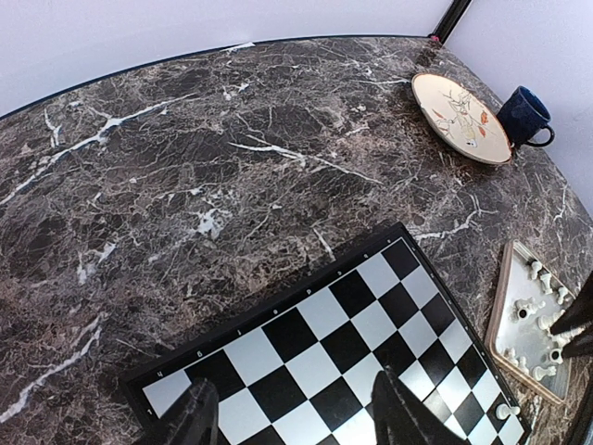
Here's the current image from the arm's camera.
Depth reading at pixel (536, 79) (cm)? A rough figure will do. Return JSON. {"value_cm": 54}
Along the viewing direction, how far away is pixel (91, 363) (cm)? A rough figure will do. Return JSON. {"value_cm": 19}
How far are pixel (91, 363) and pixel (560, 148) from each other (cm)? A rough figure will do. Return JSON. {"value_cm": 88}
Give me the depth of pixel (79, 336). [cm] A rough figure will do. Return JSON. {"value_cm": 20}
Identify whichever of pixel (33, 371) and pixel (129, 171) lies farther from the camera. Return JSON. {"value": "pixel (129, 171)"}
